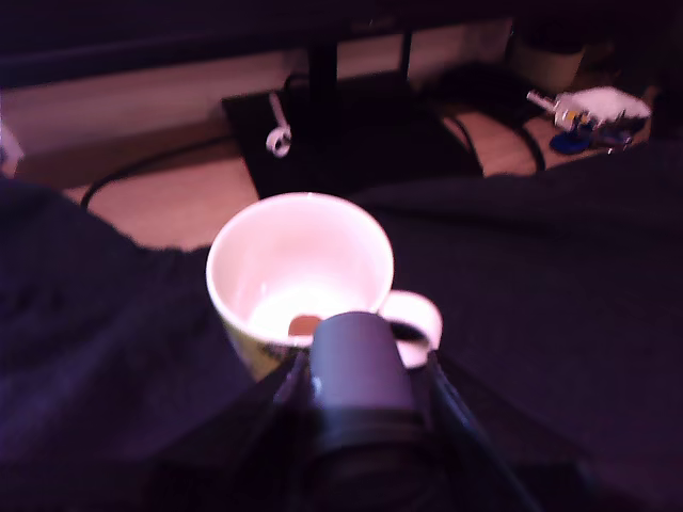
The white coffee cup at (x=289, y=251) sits 10.0 inches from the camera.
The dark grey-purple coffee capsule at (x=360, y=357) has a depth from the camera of 4.2 inches.
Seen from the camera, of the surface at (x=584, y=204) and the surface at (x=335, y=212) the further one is the surface at (x=584, y=204).
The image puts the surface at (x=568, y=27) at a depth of 17.5 inches.
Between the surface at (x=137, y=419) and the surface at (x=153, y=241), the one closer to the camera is the surface at (x=137, y=419).
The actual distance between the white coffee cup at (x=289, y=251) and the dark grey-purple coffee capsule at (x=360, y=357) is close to 6.0 inches.
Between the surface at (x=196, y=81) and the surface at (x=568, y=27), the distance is 13.4 inches.
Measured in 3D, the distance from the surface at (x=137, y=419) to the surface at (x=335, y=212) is 5.5 inches.
